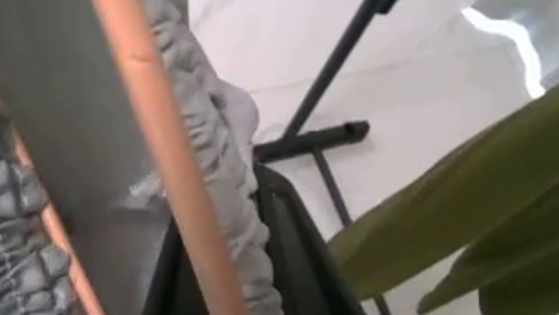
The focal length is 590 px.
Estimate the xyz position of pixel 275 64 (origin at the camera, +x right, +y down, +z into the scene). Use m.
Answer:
(-0.013, -0.203, 1.324)

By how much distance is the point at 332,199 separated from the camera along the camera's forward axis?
4.002ft

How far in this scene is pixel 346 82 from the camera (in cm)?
135.6

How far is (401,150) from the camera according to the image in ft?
4.33

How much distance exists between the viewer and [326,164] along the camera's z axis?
125.1 cm

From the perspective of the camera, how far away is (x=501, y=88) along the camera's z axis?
147.1cm

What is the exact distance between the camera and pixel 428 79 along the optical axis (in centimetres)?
142.8

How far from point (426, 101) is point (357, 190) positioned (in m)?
0.30

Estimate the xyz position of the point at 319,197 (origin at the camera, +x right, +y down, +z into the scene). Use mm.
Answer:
(76, 83, 1212)

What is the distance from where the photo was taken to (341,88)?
134.7cm

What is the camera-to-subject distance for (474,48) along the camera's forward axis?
59.23 inches

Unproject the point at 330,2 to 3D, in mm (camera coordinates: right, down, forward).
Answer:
(113, -362, 1441)

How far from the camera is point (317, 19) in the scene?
1.41 meters
